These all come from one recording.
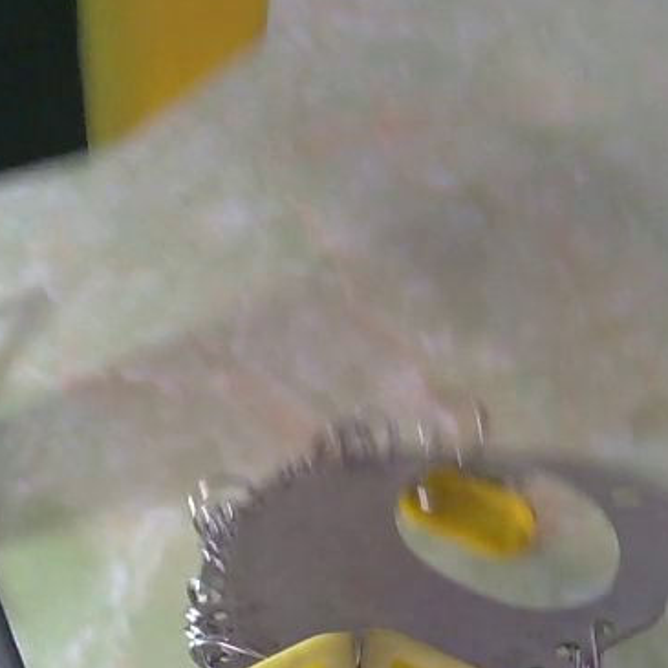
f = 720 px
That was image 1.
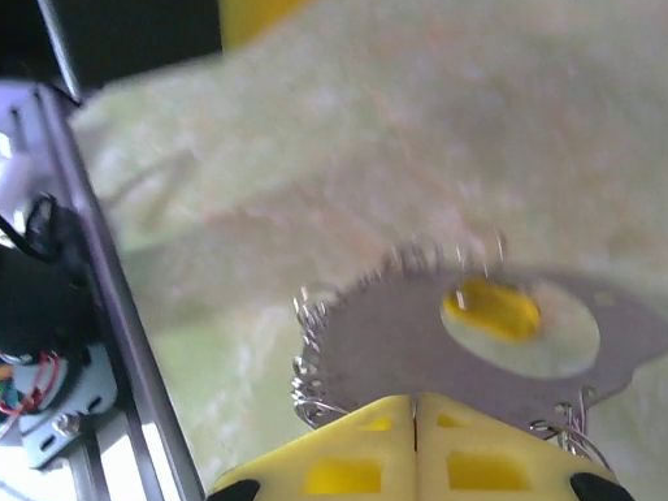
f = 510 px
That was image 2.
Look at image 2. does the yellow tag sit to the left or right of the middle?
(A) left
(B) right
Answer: B
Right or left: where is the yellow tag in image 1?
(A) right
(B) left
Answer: A
